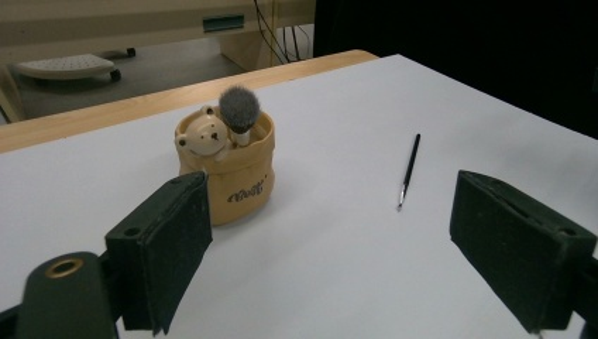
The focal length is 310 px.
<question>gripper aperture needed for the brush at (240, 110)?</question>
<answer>~0.8in.</answer>
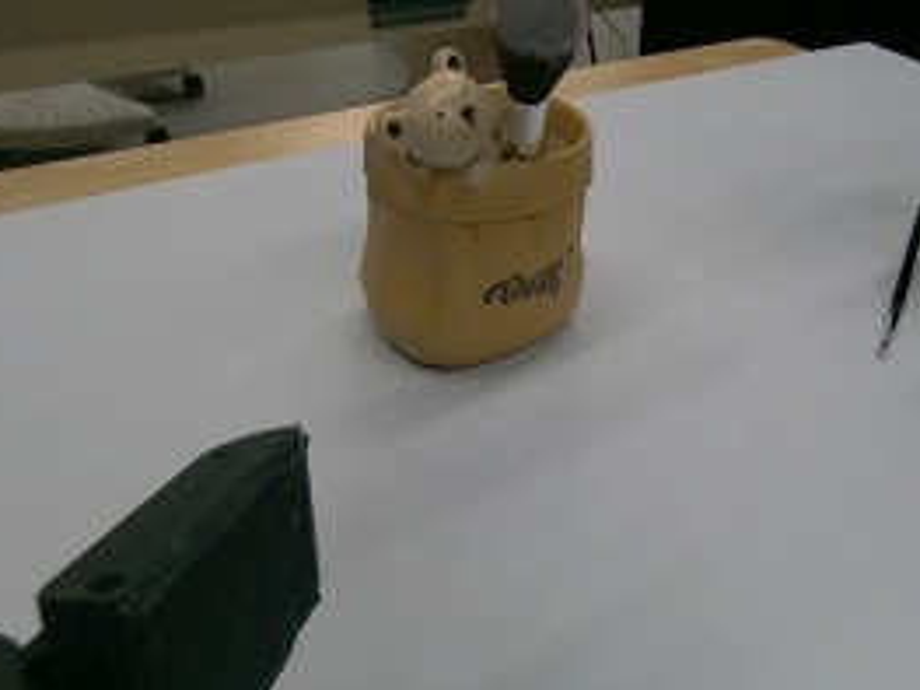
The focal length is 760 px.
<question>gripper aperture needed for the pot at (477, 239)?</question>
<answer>~2.9in.</answer>
